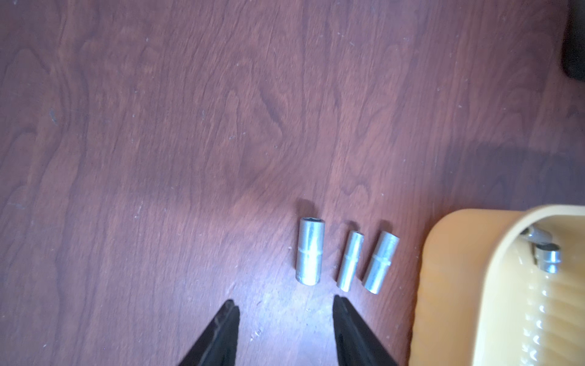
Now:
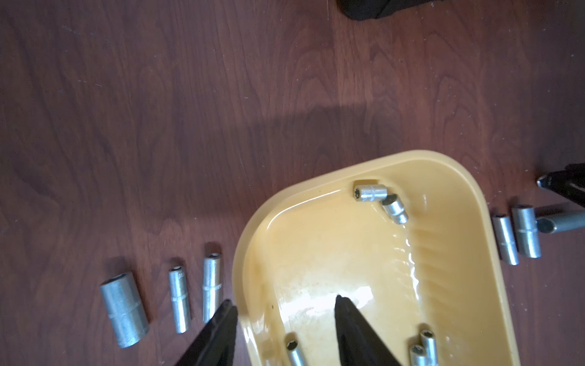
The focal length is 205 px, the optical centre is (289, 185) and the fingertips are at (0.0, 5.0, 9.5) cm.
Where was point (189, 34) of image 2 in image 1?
[436, 31]
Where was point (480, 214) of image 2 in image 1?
out of view
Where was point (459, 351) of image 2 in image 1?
out of view
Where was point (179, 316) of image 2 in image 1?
[346, 275]
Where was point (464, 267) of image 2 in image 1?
out of view
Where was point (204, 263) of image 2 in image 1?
[382, 236]
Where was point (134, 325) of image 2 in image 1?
[316, 268]
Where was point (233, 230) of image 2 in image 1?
[407, 218]
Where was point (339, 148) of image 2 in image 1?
[515, 183]
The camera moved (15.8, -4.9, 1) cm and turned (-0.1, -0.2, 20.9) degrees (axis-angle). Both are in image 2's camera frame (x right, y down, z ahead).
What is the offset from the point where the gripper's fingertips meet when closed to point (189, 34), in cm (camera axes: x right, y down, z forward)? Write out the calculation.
In image 1: (436, 31)
Lens distortion: small
Without the rotation = (436, 31) rotated by (0.1, 0.2, -20.9) degrees = (372, -12)
Parallax in x = 372 − 189 = 183 px
Pixels from centre = 372 − 289 = 83 px
Depth = (focal length × move right − pixels from centre × move ahead) ÷ parallax = (205 × 15.8 − 83 × 1) ÷ 183 = (3239 − 83) ÷ 183 = 3156 ÷ 183 = 17.2 cm
Right of the camera ≈ -8.5 cm
Down from the camera ≈ -11.8 cm
Offset = (right, down, depth) − fingertips = (-8.5, -11.8, 17.2) − (0.0, 5.0, 9.5) = (-8.5, -16.8, 7.7) cm
Between the fingers? no
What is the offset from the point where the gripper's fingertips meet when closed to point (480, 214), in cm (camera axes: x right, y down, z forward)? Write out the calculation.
In image 1: out of view, so can't triangulate
Depth by eye ≈ 13.6 cm
Right of the camera = (x − centre x) × depth ÷ focal length = (480 − 289) × 13.6 ÷ 205 = 12.7 cm
Down from the camera = (y − centre y) × depth ÷ focal length = (214 − 185) × 13.6 ÷ 205 = 1.9 cm
Offset = (right, down, depth) − fingertips = (12.7, 1.9, 13.6) − (0.0, 5.0, 9.5) = (12.7, -3.1, 4.1) cm
Between the fingers? no
